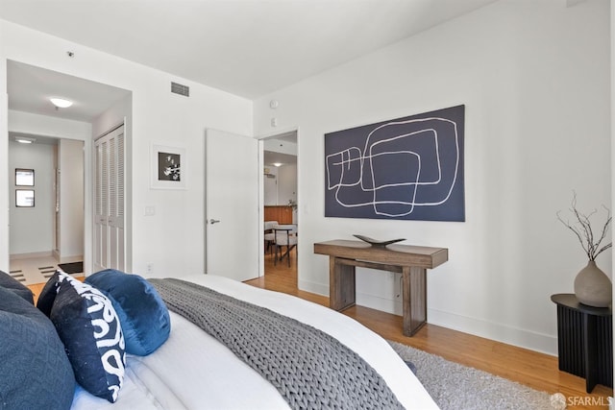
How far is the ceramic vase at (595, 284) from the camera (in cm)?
183.7
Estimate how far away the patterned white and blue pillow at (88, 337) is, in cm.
90.8
